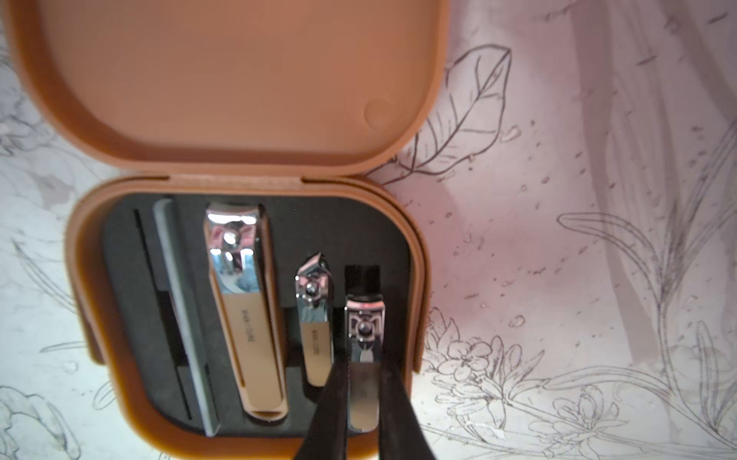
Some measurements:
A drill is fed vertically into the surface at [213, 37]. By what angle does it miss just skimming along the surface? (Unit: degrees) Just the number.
79
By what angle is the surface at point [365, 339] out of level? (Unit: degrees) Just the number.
6
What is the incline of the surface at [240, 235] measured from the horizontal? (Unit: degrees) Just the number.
20
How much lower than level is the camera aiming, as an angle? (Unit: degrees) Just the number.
70
